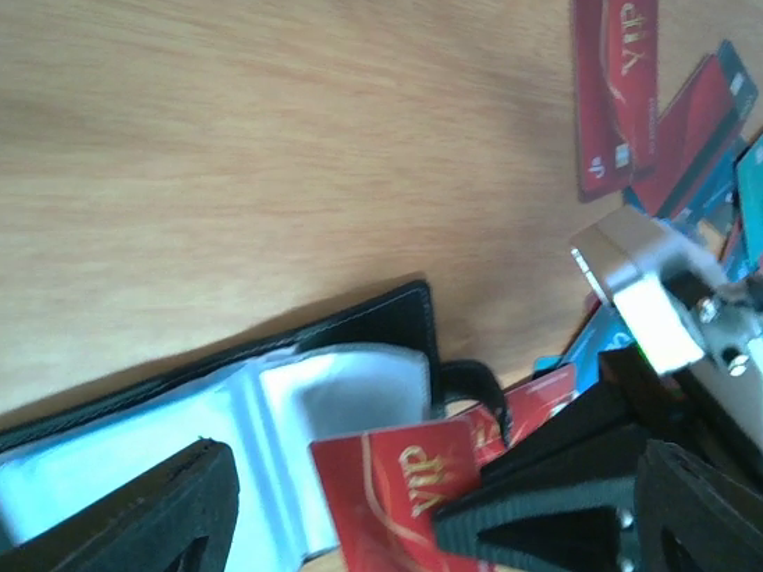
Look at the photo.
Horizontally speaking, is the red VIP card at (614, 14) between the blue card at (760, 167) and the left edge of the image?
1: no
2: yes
2
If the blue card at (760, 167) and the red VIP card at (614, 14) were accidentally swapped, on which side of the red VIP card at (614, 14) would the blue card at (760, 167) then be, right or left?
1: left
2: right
1
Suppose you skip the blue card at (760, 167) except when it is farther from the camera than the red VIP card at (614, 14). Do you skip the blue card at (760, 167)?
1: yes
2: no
2
